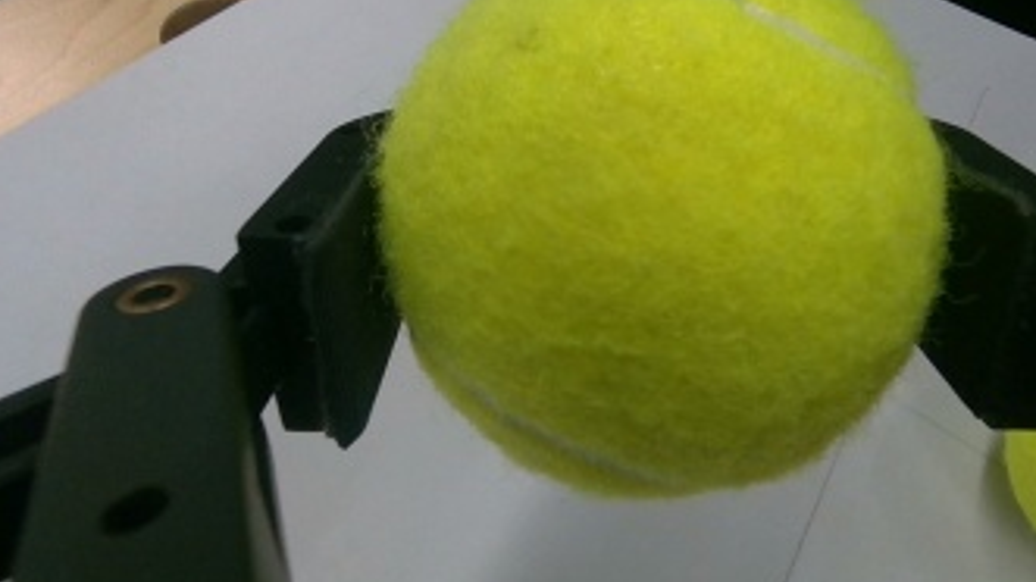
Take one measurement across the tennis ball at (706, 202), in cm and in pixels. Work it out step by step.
Physical size ≈ 6.5 cm
Edges: (392, 285), (934, 142)
Size in pixels = √((934 − 392)² + (285 − 142)²) = 561 px
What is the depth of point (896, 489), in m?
0.21
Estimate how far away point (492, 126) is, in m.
0.07
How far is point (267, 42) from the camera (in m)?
0.29
